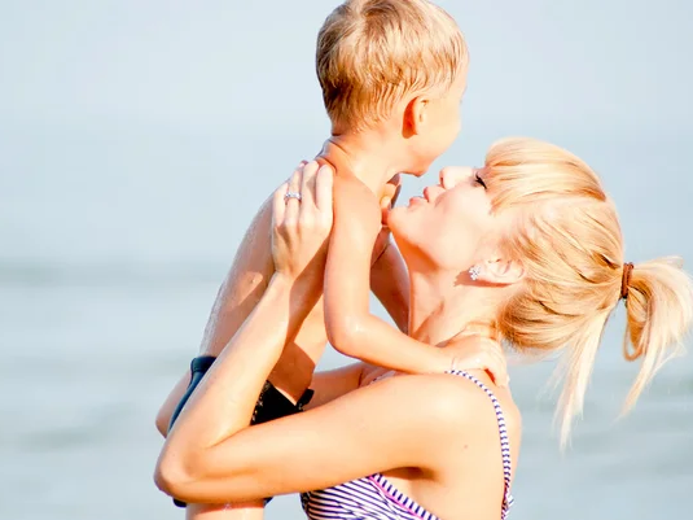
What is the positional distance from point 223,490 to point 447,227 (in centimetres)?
90

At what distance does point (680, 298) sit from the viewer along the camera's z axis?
6.36 metres

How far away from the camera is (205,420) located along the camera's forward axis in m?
5.79

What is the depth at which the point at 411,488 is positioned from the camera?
6.04 metres

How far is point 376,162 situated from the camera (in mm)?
6559

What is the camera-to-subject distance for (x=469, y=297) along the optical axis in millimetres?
6365

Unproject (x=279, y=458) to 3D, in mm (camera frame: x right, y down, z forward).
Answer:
(-152, 446, 5757)

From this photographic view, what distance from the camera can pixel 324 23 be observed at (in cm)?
647

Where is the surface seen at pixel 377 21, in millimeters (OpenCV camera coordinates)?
(76, -580, 6223)

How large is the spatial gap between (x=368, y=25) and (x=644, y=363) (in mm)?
1089

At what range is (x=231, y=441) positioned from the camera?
226 inches

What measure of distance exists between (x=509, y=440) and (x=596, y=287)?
22.1 inches

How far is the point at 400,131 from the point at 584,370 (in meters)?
0.76

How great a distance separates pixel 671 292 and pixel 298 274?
0.97 m

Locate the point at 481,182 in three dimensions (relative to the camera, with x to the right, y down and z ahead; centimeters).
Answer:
(33, -19, 630)

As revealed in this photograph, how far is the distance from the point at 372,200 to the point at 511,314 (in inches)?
19.2

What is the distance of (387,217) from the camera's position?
6.44 m

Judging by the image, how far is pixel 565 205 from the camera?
6.19m
